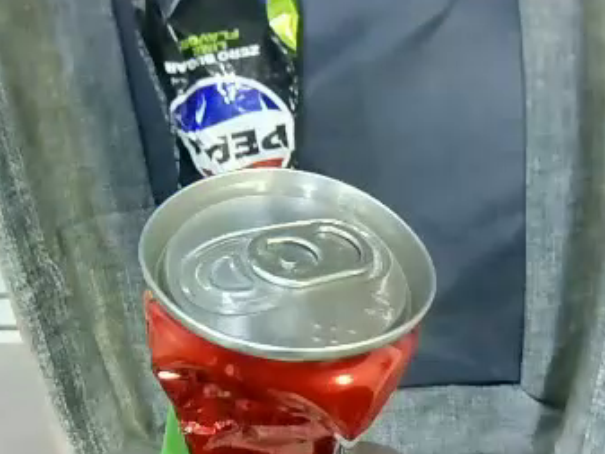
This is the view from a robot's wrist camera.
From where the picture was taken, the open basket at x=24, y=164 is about 215 mm away.
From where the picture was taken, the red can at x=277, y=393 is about 116 mm away.
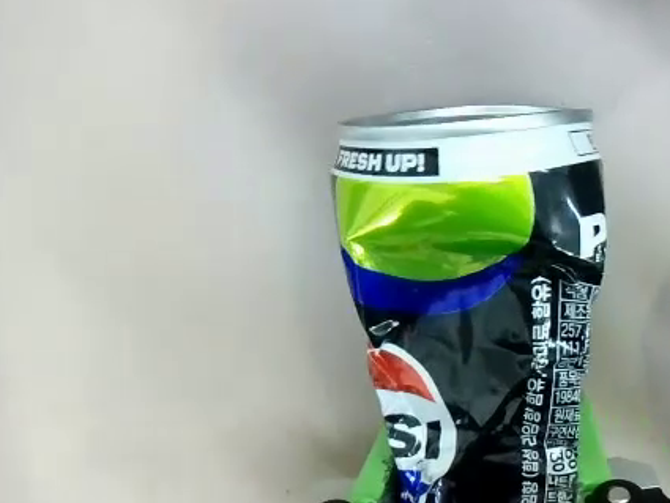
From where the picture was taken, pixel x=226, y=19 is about 143 mm away.
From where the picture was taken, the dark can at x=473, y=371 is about 97 mm away.
